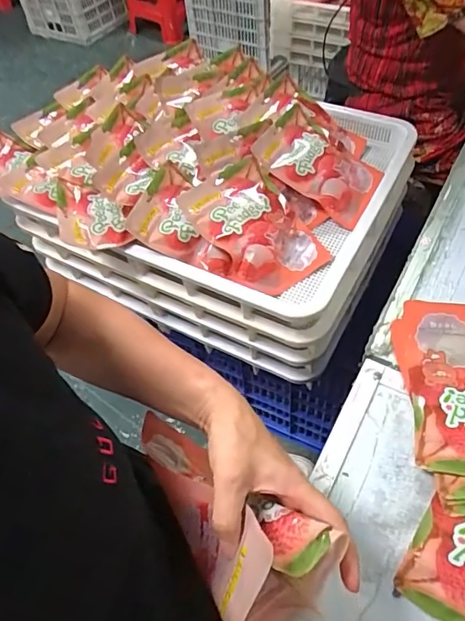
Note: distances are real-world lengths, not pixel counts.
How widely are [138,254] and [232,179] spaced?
193 mm

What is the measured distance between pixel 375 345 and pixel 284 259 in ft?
0.671

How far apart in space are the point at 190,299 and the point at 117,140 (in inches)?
11.95

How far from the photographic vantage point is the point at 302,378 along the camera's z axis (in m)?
0.780

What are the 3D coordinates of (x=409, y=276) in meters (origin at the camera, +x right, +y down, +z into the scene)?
(0.252, -0.049, 0.656)

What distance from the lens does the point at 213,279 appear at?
67.8 centimetres

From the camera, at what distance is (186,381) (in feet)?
1.383

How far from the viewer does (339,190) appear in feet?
2.503

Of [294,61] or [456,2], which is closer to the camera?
[456,2]

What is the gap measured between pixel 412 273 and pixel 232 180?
313 millimetres

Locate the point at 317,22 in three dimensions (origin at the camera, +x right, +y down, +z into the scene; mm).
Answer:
(238, -807, 1259)

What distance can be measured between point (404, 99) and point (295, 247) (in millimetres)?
489

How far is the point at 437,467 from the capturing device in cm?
48.8

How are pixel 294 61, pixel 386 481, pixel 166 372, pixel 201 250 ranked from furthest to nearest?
pixel 294 61 > pixel 201 250 > pixel 386 481 > pixel 166 372

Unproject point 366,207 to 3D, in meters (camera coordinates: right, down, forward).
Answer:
(0.223, -0.171, 0.762)

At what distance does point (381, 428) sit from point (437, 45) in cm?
71.0

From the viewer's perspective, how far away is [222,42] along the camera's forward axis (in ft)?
6.766

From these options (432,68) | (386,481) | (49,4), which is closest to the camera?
(386,481)

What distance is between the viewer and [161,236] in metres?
0.713

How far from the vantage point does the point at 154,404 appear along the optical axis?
440mm

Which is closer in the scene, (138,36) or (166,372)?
(166,372)

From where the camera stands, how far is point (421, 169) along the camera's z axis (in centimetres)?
102.2

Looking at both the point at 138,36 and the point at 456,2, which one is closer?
the point at 456,2
